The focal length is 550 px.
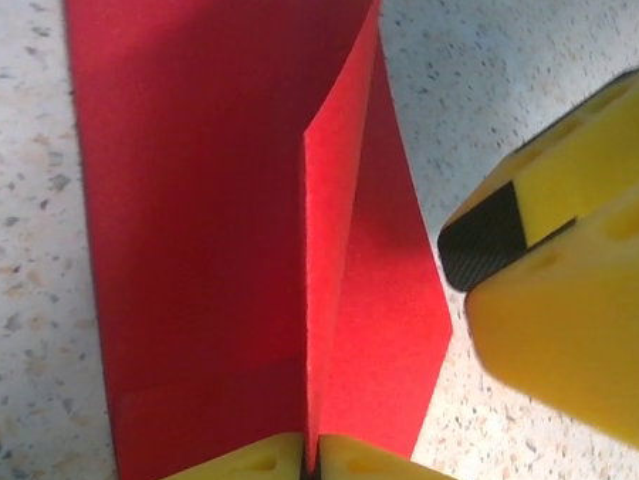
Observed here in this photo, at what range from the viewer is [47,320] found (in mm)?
95

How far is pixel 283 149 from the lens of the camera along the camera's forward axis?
0.14m

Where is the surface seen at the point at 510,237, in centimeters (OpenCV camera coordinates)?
(4.4, 0.0, 12.8)

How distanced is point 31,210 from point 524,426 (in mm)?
156

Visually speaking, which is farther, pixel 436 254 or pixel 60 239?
pixel 436 254

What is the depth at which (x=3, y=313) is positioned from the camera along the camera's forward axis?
0.297ft

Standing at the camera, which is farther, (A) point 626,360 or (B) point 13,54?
(B) point 13,54

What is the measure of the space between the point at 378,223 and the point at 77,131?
0.08 meters

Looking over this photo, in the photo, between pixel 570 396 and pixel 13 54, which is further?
pixel 13 54

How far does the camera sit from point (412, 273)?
155 mm

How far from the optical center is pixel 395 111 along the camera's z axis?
165 millimetres

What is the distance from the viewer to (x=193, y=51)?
12.4cm

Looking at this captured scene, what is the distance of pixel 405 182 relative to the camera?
0.529 ft

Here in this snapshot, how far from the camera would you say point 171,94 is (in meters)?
0.12

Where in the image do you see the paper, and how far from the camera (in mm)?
(205, 200), 119 mm

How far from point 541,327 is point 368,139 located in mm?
89

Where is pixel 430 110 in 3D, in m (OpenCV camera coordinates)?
(0.035, -0.041, 0.179)
